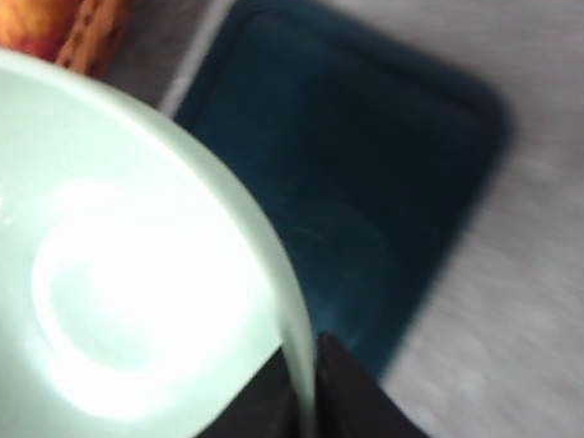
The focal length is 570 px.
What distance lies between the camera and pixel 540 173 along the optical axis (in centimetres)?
27.8

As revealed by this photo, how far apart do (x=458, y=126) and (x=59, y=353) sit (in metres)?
0.207

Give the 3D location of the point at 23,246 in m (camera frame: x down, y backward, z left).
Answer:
(0.007, -0.161, 0.073)

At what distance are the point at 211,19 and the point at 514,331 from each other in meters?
0.226

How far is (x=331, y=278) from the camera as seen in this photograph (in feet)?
0.959

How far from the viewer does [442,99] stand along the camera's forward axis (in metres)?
0.285

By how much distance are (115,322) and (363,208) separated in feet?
0.522

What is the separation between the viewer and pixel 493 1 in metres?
0.286

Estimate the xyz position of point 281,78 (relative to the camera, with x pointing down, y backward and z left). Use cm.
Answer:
(-7.4, -30.4, 0.5)

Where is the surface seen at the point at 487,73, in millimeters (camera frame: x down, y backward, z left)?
(-73, -285, -98)

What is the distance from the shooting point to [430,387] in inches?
11.18

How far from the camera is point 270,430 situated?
8.4 centimetres

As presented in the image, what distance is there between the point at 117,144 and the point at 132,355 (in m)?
0.060

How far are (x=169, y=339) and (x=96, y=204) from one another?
41 millimetres

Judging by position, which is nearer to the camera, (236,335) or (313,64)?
(236,335)

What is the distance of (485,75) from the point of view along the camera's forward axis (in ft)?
0.935

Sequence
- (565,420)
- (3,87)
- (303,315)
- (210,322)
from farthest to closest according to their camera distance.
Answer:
(565,420)
(210,322)
(3,87)
(303,315)

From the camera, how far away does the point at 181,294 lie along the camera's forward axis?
153 mm

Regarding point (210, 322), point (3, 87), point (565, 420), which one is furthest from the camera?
point (565, 420)

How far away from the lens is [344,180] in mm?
294

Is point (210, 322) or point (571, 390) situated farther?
point (571, 390)

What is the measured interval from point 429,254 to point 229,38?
155mm

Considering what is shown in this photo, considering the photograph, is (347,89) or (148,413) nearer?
(148,413)
